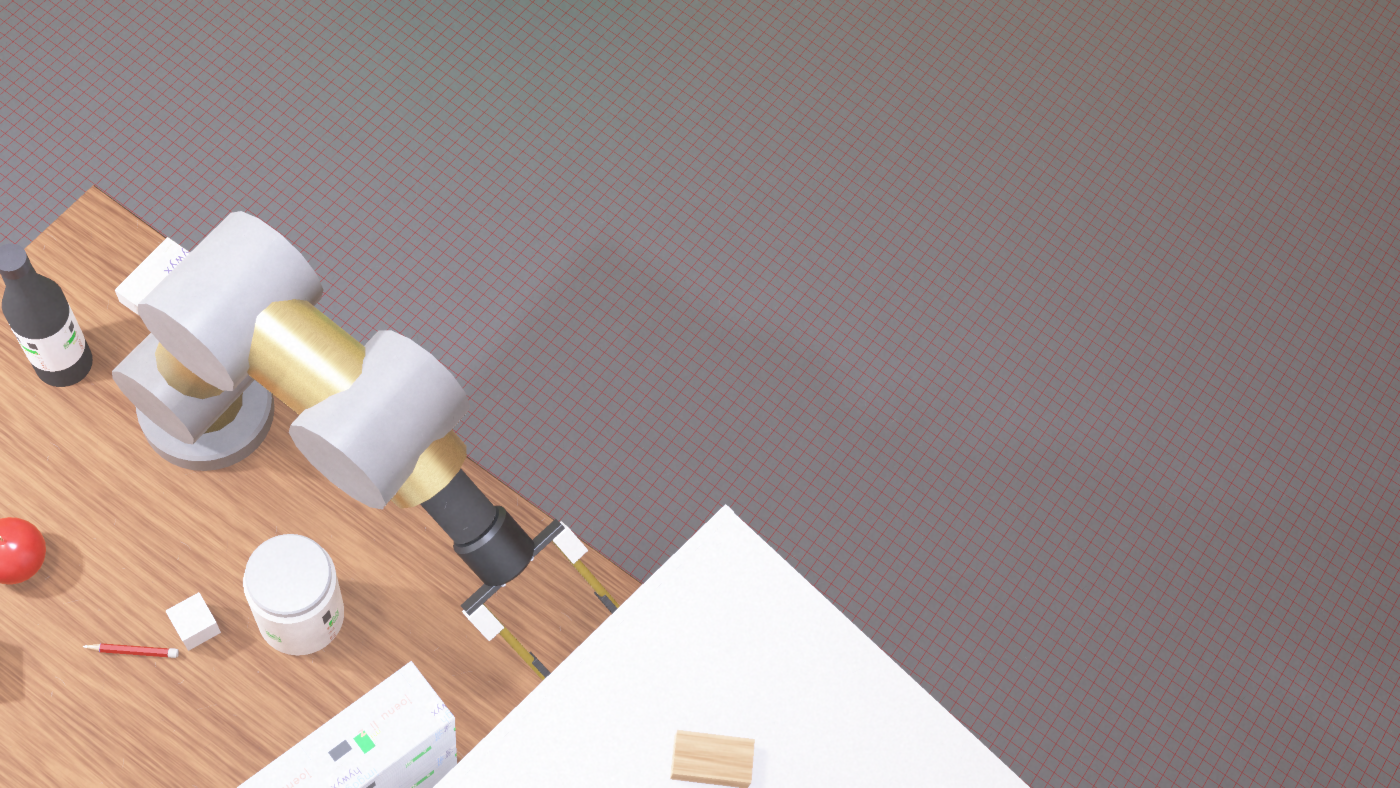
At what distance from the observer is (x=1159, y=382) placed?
301.6cm

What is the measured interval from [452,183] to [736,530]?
184.8 cm

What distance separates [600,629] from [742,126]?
6.598 feet

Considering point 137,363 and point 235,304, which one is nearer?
point 235,304

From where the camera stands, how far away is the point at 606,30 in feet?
10.452

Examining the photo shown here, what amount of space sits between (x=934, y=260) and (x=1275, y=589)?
0.817 m

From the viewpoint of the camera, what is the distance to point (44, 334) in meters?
1.696

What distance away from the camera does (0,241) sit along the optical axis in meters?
2.861

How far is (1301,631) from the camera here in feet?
9.353

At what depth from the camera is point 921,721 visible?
1.243 m

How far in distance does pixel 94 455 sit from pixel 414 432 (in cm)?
52.5

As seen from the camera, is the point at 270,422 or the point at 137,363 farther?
the point at 270,422

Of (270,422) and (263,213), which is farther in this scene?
(263,213)

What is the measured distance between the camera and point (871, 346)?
2.976 metres

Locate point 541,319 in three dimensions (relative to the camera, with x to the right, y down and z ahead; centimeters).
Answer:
(-27.3, -12.8, 292.1)

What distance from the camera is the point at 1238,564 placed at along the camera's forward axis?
2.888 meters

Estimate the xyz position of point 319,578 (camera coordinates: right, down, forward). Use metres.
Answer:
(-0.361, 0.175, 1.612)
